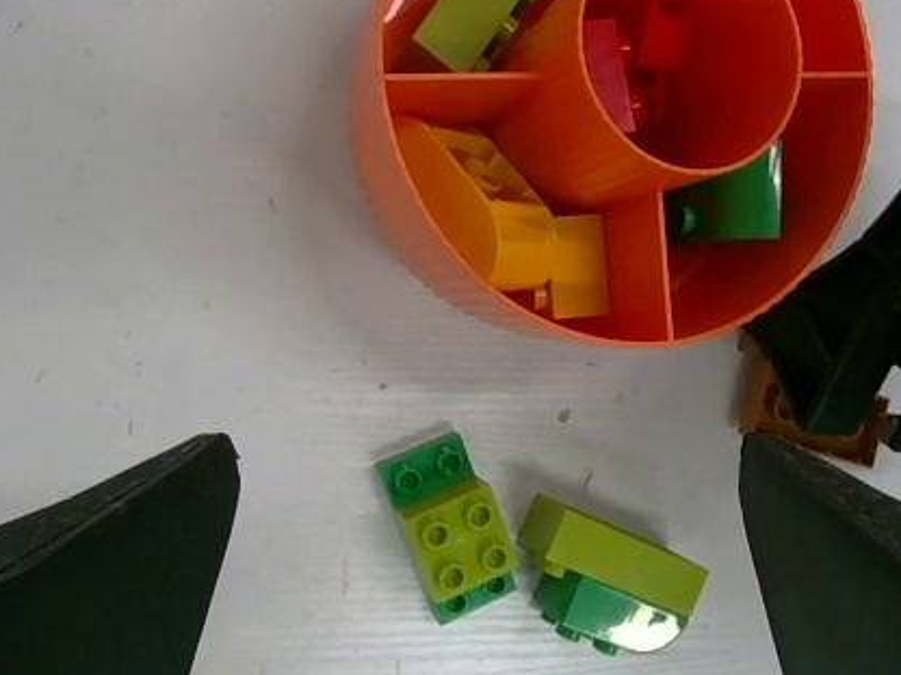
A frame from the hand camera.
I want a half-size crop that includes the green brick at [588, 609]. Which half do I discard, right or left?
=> left
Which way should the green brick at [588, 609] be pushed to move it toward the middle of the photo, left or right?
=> left
